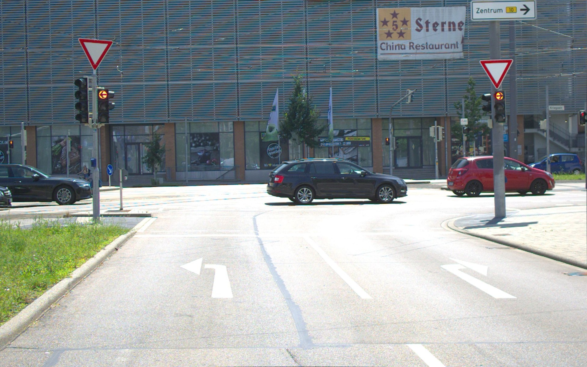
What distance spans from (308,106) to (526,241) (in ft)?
174

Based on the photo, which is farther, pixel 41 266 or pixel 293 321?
pixel 41 266

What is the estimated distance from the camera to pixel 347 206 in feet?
107

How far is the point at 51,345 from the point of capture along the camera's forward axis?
885cm

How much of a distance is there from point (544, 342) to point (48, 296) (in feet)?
17.8

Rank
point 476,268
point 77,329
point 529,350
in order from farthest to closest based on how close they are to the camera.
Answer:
point 476,268, point 77,329, point 529,350

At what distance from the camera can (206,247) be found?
62.2 ft

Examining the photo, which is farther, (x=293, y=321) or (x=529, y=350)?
(x=293, y=321)

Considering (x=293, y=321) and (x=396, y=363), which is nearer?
(x=396, y=363)

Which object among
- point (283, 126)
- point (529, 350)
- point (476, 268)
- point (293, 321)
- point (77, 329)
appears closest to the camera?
point (529, 350)

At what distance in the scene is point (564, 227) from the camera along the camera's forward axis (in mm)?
21678

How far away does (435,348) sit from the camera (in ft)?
28.9

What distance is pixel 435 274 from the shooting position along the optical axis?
14.5 m

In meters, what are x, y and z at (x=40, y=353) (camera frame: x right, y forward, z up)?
(-2.07, 8.63, -1.42)

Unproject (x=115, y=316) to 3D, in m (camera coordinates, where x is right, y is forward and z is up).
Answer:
(-1.78, 10.58, -1.37)

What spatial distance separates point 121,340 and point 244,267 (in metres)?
6.50

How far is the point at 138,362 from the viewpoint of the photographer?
8.22 metres

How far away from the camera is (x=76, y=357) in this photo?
848 centimetres

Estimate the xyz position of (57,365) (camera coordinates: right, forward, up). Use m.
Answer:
(-1.82, 8.15, -1.43)

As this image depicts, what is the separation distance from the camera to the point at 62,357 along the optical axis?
8.50 meters

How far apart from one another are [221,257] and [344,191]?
1722 centimetres

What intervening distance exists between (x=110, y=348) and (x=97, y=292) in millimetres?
3585

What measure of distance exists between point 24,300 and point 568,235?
12366mm
